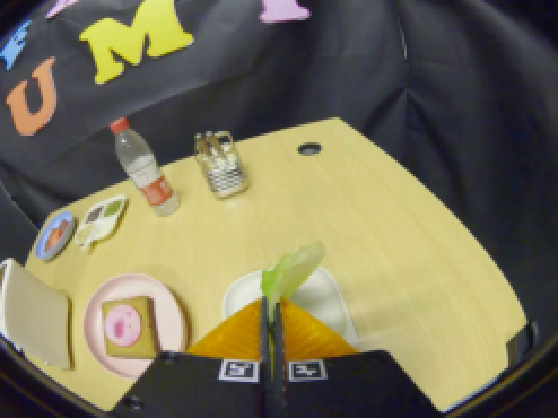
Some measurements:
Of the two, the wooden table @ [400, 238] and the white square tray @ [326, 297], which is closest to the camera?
the white square tray
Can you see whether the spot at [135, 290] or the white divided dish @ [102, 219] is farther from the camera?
the white divided dish @ [102, 219]
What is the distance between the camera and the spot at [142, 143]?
33.2 cm
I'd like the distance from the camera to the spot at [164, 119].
61.9 cm
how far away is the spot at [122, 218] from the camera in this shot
44.4 cm
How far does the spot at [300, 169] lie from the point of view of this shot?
45.5 cm
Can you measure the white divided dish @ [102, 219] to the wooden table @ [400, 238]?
61.7 cm
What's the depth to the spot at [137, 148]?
32.3 cm
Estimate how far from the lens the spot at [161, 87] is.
54.5 cm
